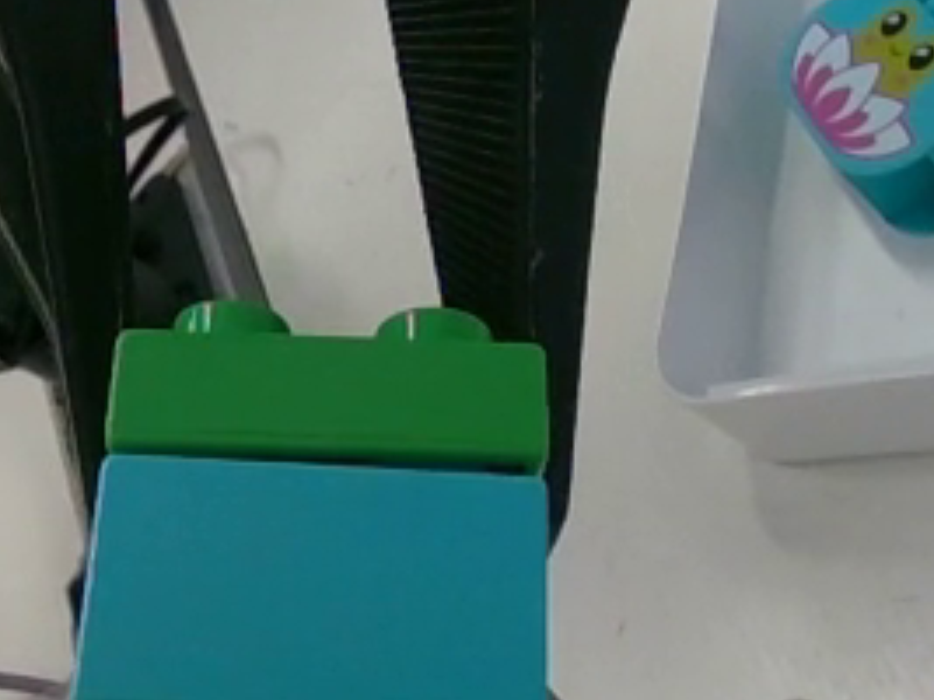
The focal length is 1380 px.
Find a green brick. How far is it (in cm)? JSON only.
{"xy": [229, 386], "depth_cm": 10.1}
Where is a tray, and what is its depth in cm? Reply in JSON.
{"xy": [820, 334], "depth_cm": 36.1}
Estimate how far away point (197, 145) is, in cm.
64.1
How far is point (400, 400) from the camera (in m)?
0.101
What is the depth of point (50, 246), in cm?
11.4
